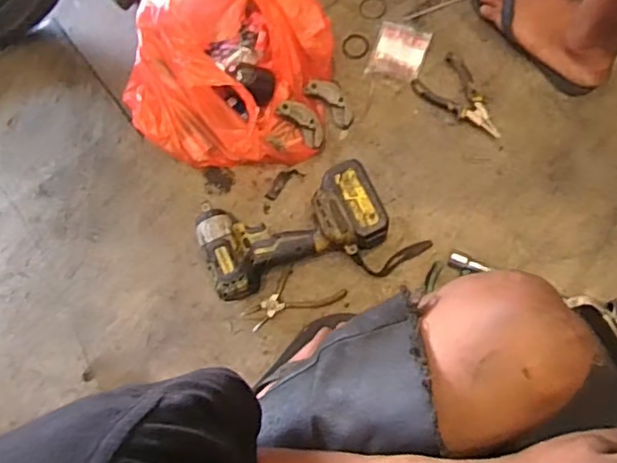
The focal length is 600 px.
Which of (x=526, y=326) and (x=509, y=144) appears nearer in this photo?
(x=526, y=326)

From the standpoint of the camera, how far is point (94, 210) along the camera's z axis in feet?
3.069

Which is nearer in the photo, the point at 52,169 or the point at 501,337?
the point at 501,337

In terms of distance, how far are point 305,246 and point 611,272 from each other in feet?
1.464

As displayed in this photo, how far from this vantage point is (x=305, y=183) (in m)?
0.917

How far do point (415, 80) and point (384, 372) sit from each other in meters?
0.605

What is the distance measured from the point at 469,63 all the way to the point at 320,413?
66.6 centimetres

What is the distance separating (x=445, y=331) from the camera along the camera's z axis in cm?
46.0

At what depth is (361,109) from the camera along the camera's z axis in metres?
0.947

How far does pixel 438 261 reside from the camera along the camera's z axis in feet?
2.870

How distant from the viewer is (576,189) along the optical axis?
0.901 metres

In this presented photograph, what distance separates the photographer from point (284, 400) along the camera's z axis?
51.0cm

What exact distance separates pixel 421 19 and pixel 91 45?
1.838 feet

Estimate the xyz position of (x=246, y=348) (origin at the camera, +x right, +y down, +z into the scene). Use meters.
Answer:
(-0.090, 0.169, 0.866)

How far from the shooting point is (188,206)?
0.921m

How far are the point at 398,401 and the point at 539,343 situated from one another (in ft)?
0.365

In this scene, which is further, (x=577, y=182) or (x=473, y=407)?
(x=577, y=182)

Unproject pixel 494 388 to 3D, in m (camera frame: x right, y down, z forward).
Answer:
(0.136, 0.115, 0.437)

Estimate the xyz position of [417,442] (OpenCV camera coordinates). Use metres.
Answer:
(0.077, 0.150, 0.425)

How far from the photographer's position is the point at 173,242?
912mm

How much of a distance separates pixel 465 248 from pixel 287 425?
48.3cm
